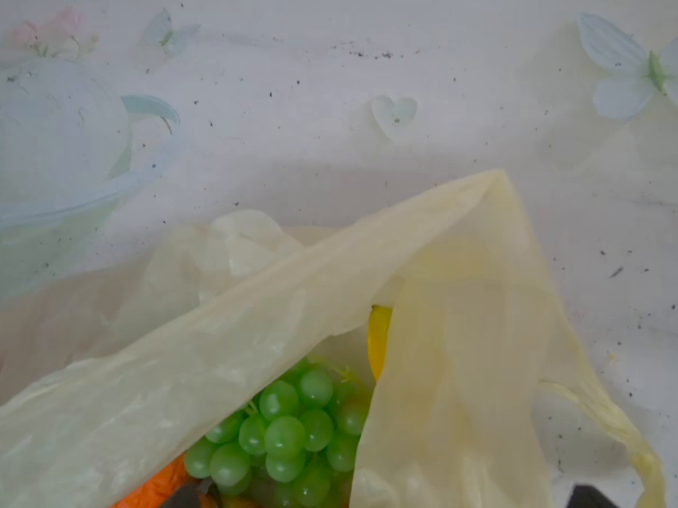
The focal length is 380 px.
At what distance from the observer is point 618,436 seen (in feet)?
0.625

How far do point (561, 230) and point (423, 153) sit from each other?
106 millimetres

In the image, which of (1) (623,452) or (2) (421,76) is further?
(2) (421,76)

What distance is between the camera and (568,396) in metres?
0.201

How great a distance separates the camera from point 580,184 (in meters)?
0.240

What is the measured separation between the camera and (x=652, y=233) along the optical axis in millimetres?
222

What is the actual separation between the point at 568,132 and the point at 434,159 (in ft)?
0.311

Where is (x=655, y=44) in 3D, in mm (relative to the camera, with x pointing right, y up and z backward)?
(230, 142, -262)

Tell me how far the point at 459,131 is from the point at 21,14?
0.382 m

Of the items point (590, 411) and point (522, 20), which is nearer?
point (590, 411)

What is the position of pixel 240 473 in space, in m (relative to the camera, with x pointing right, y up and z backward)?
(-0.047, -0.101, -0.181)

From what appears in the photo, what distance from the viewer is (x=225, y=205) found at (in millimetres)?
284

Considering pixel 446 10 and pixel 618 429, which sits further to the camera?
pixel 446 10

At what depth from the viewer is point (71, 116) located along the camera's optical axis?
333mm

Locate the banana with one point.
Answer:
[378, 338]

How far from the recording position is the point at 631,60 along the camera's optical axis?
26.1cm

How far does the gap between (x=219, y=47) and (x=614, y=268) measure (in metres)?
0.330

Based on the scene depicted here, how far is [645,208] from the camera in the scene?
0.745ft
